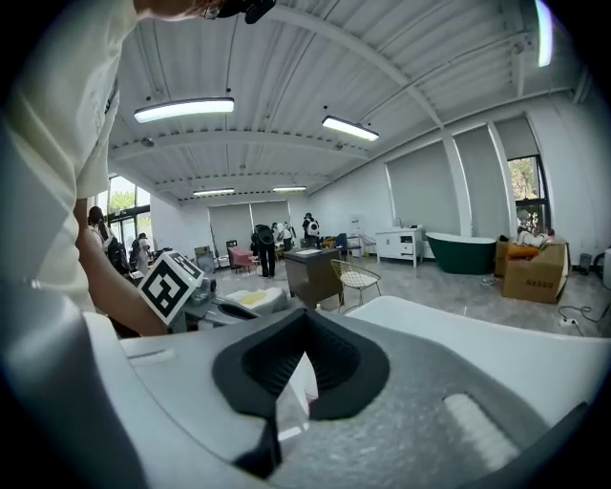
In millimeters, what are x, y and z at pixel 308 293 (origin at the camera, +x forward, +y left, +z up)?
(1528, -26, -541)

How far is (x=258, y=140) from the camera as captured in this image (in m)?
1.959

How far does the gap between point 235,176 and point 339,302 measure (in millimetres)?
3822

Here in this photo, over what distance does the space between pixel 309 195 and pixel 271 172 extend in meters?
1.798

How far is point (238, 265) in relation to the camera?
4.272m

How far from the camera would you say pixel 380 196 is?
10.733ft

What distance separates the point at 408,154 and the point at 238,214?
204.01 inches

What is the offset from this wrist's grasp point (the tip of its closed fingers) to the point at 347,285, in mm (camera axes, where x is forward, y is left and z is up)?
(1204, -399, -334)

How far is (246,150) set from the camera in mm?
2434

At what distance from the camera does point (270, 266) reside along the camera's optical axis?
332.5cm

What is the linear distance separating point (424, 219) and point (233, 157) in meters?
4.135

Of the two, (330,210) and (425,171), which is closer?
(425,171)

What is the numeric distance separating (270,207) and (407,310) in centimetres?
484.7

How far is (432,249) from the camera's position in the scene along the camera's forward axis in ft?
6.518

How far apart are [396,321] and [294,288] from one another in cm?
141.8

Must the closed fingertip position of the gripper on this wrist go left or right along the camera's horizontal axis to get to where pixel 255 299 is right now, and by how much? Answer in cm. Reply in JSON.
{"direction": "left", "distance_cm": 61.6}

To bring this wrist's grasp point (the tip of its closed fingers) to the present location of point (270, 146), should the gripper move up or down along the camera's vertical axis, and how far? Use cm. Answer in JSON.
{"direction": "up", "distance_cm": 196.7}

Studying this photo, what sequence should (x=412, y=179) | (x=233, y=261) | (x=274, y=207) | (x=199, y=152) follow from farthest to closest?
(x=274, y=207) → (x=233, y=261) → (x=412, y=179) → (x=199, y=152)

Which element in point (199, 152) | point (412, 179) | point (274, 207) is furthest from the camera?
point (274, 207)

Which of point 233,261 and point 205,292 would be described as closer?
point 205,292

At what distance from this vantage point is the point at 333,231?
495.6cm

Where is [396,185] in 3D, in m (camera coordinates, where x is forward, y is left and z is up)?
(2.870, -2.064, 1.336)

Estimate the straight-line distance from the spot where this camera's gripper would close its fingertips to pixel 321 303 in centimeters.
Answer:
183.4

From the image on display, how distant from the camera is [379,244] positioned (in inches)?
119.40

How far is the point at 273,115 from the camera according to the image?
1616mm

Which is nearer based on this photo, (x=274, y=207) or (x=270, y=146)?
(x=270, y=146)

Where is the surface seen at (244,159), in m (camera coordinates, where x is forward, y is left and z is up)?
(2.766, 1.344, 1.840)
